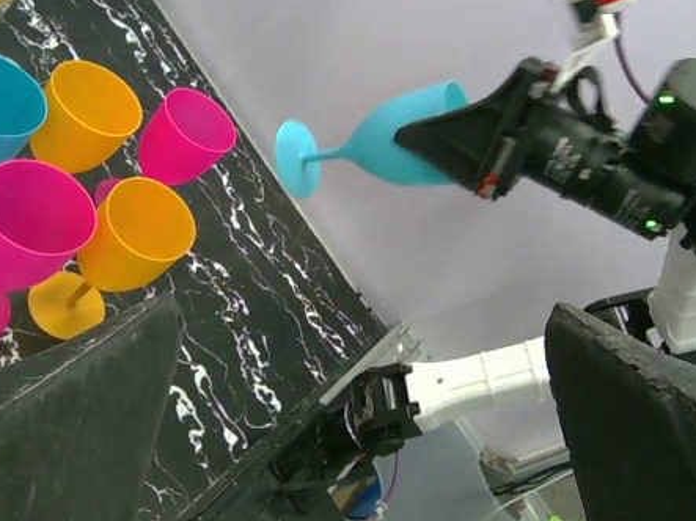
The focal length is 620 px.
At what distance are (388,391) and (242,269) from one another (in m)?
0.261

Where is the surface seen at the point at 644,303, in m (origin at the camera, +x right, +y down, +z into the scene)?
(0.304, 0.044, 0.621)

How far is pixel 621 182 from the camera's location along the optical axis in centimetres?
40.1

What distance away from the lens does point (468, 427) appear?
3.238ft

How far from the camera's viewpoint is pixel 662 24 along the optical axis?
2.246 feet

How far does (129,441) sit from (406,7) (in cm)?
81.5

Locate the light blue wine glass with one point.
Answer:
[374, 138]

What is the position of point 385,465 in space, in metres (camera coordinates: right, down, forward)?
(0.050, 0.265, 0.812)

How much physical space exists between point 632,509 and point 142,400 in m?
0.093

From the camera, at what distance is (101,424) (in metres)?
0.109

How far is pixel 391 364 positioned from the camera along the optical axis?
2.275 feet

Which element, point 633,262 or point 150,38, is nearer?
point 633,262

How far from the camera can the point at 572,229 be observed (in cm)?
81.1

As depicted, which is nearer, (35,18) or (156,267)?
(156,267)

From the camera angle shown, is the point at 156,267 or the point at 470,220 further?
the point at 470,220

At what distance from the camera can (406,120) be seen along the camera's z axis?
47.7cm

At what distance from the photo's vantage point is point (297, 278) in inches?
34.59

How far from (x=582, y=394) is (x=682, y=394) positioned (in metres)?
0.038
